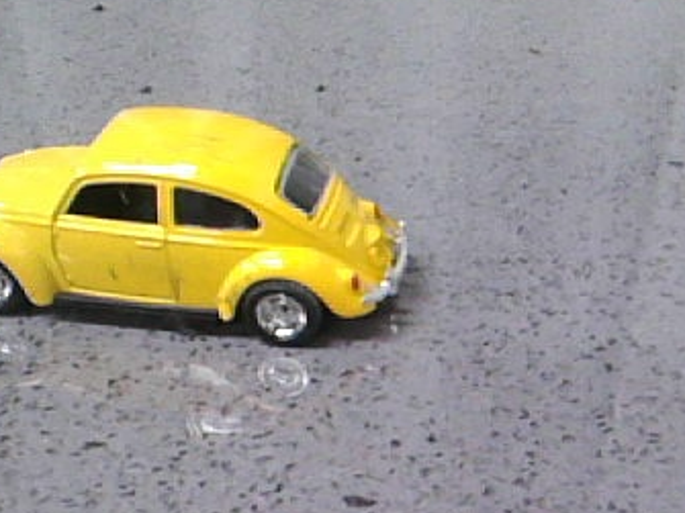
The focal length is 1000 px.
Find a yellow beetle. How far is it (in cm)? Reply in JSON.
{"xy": [189, 209], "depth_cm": 22.0}
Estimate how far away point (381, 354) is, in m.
0.231
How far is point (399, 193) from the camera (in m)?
0.295
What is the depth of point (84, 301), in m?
0.236
